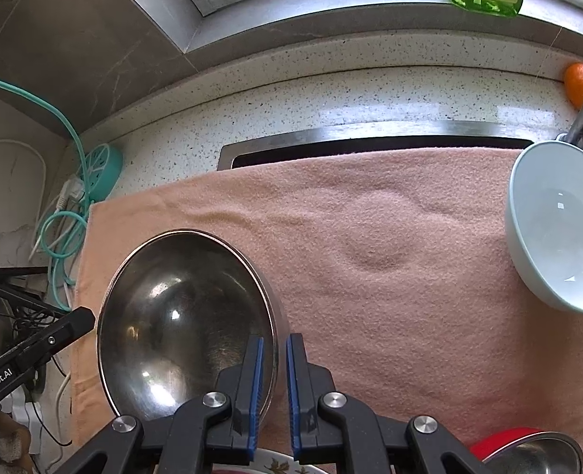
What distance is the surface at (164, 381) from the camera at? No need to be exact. 165 mm from the camera.
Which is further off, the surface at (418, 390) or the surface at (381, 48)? The surface at (381, 48) lies farther out.
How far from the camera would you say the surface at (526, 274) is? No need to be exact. Depth: 128 mm.
